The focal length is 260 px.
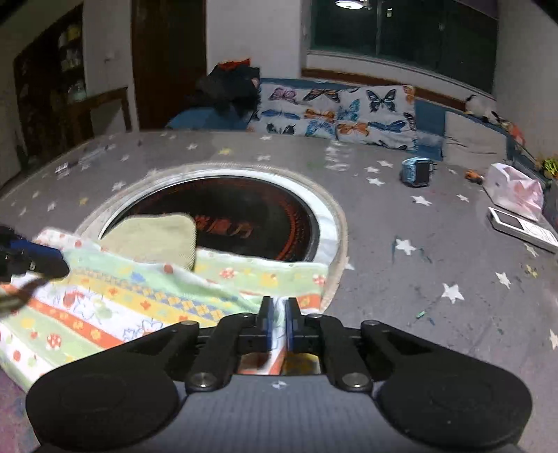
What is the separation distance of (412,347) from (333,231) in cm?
19.6

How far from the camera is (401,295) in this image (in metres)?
0.19

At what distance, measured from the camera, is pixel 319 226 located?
0.27 metres

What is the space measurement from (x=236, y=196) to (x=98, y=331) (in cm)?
22.6

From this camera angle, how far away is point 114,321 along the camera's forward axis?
0.14 metres

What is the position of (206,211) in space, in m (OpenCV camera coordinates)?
(-0.082, -0.034, 0.286)

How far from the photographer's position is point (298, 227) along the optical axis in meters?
0.27

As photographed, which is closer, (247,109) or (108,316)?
(108,316)

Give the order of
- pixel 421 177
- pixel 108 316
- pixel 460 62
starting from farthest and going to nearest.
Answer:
pixel 460 62, pixel 421 177, pixel 108 316

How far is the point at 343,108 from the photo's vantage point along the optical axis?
1600 mm

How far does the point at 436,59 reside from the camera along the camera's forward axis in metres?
1.81

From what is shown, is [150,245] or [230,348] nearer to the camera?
[230,348]

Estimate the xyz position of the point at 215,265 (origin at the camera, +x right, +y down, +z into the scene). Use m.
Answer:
(-0.054, 0.020, 0.215)

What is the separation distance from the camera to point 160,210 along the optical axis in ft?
0.95

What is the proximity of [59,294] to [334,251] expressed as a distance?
23.9 cm

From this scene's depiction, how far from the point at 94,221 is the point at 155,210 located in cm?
8.5

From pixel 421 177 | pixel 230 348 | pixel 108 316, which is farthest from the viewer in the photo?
pixel 421 177

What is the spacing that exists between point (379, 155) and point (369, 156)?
2.7 cm

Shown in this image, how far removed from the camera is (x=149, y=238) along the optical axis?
0.22 m

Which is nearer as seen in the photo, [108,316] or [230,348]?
[230,348]

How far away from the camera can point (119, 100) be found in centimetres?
208.9

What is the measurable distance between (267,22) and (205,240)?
6.966 ft

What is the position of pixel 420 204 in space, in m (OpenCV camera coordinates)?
(0.190, -0.049, 0.308)
